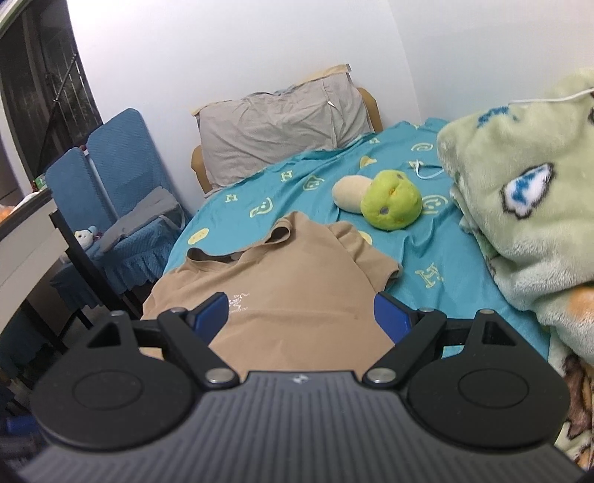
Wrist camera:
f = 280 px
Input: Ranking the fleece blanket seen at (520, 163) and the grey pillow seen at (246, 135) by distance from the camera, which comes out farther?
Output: The grey pillow.
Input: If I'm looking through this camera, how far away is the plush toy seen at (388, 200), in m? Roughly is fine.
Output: 0.48 m.
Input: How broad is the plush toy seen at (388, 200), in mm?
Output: 96 mm.
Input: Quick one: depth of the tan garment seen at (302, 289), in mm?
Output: 398 mm.
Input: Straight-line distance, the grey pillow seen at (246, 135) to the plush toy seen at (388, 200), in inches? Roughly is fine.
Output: 27 in.
